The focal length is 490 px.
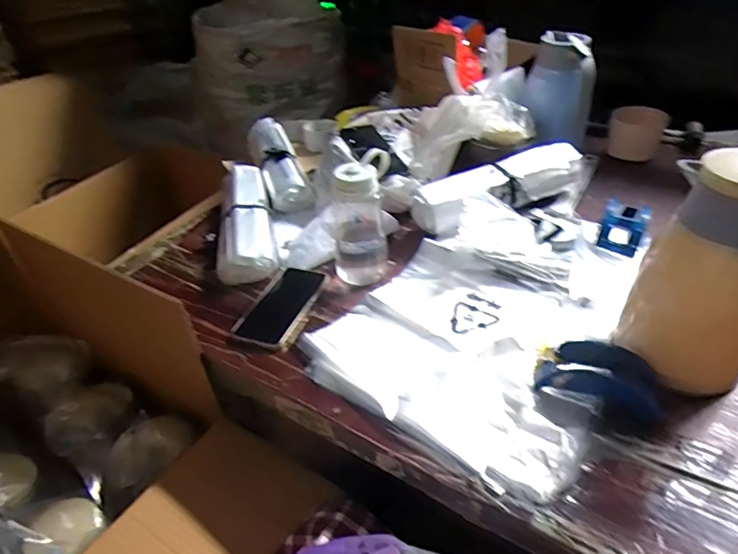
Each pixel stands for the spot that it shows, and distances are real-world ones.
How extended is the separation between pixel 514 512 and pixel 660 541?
127 mm

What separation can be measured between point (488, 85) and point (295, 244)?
1.689 ft

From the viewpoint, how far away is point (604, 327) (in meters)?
0.650

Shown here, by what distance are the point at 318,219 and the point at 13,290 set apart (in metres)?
0.566

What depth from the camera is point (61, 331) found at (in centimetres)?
97.7

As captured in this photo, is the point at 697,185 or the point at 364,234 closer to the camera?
the point at 697,185

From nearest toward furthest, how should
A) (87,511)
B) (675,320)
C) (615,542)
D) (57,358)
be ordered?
1. (615,542)
2. (675,320)
3. (87,511)
4. (57,358)

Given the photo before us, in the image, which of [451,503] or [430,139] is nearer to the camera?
[451,503]

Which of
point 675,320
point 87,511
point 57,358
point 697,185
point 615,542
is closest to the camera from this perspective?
point 615,542

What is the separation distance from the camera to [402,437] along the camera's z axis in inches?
21.17

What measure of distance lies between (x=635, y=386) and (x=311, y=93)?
190.0 cm

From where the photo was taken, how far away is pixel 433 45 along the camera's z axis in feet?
3.337

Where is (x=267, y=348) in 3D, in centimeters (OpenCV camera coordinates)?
(-13.7, 9.7, 66.2)

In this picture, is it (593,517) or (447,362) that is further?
(447,362)

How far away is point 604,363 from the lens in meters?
0.577

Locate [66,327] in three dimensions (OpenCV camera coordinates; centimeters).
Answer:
(-59.8, 9.9, 97.0)

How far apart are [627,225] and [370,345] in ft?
1.522

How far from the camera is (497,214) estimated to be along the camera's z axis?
2.574 feet

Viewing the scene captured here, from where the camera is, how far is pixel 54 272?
32.95 inches

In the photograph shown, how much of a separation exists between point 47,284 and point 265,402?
47.3cm

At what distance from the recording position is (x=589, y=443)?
1.694ft

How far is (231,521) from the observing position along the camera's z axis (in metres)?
0.722

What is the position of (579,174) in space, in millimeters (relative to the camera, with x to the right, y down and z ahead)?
(384, -186, 894)
